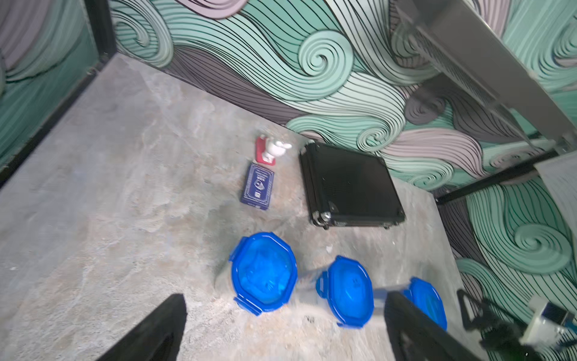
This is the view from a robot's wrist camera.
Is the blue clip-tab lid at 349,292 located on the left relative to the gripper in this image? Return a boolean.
false
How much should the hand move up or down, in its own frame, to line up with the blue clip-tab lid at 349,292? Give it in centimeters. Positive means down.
17.0
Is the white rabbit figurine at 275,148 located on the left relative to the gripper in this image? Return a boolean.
true
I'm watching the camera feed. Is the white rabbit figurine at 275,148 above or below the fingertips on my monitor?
above
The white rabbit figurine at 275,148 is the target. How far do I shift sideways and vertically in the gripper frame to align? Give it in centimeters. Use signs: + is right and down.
[-1.9, 4.8]
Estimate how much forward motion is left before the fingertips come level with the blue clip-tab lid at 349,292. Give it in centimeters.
13.0
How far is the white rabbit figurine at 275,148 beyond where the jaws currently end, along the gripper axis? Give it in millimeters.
371
